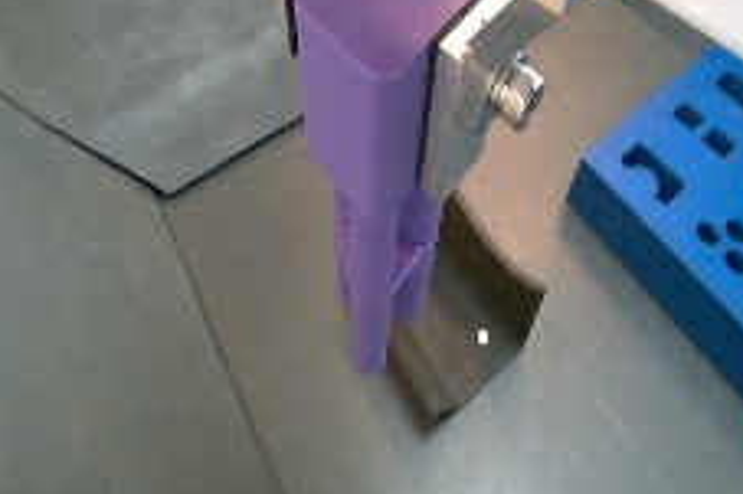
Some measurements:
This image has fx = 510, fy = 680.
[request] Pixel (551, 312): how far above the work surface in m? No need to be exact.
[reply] 0.00
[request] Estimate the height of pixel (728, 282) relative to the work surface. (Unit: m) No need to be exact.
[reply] 0.05
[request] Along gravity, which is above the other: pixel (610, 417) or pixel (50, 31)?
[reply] pixel (50, 31)
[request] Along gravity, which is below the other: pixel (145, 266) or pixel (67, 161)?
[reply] pixel (145, 266)
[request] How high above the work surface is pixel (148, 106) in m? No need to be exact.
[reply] 0.05
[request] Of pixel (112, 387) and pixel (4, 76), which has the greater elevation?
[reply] pixel (4, 76)
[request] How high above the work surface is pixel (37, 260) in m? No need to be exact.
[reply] 0.10
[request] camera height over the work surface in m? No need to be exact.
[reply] 0.42
